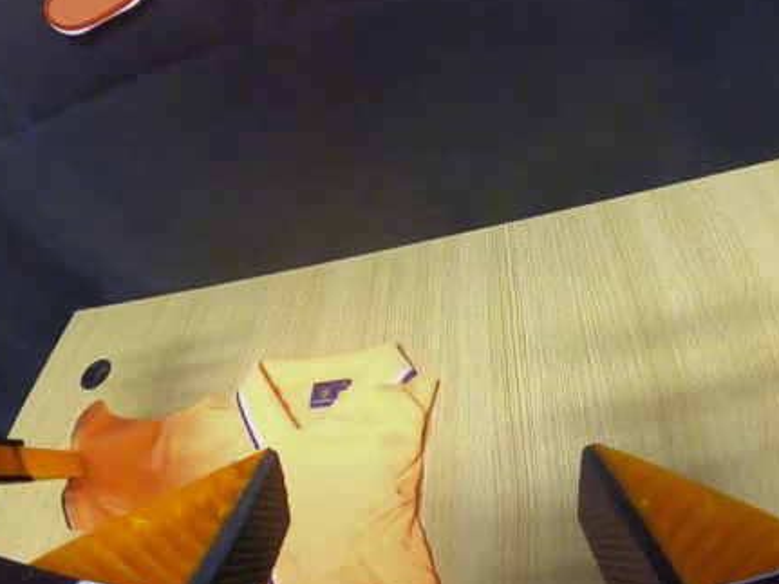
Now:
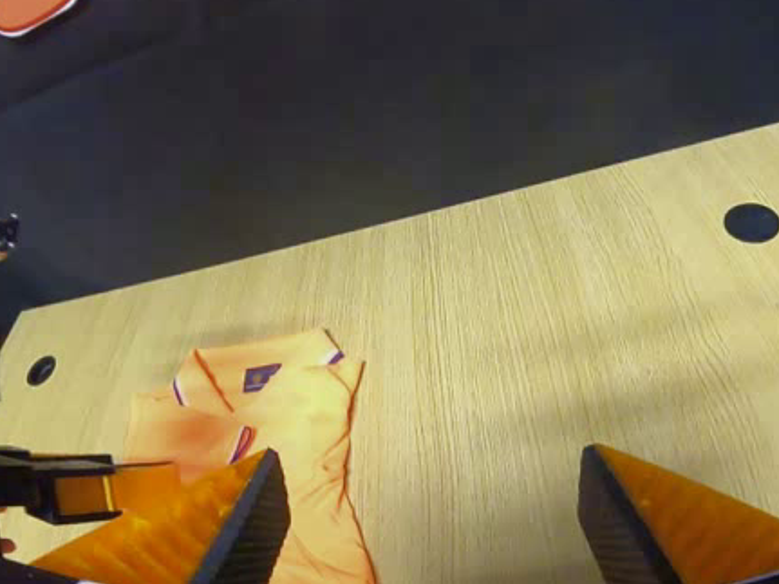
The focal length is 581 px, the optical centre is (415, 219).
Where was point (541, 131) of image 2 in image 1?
[627, 143]
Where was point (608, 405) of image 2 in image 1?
[689, 429]
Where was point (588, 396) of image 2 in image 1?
[670, 420]
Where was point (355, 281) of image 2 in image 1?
[430, 293]
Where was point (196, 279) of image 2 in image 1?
[261, 285]
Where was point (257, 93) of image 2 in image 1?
[335, 97]
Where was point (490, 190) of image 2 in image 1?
[571, 203]
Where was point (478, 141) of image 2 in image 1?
[562, 153]
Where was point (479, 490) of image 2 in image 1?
[557, 519]
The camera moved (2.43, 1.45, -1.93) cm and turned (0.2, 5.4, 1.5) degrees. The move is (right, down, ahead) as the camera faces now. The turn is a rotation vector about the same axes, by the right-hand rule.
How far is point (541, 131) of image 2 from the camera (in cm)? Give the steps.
Same point in image 1: (627, 143)
Lens distortion: too large to triangulate
Depth ≈ 55.3 cm
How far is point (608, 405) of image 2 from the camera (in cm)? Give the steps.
Same point in image 1: (689, 429)
Lens distortion: too large to triangulate
Depth ≈ 38.2 cm
